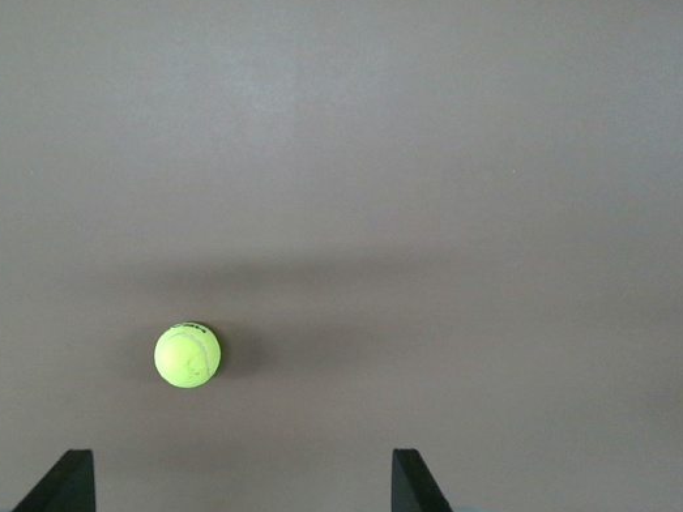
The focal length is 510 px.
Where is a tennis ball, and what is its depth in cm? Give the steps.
Location: (187, 353)
Edge pixels: (154, 355), (220, 355)
Apparent size = 220 - 154 = 66 px
Real size: about 6.4 cm
Depth = focal length * real size / apparent size = 510 * 6.4 / 66 = 49.5 cm
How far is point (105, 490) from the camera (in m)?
0.584
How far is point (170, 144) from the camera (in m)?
0.502
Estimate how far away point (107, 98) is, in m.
0.492
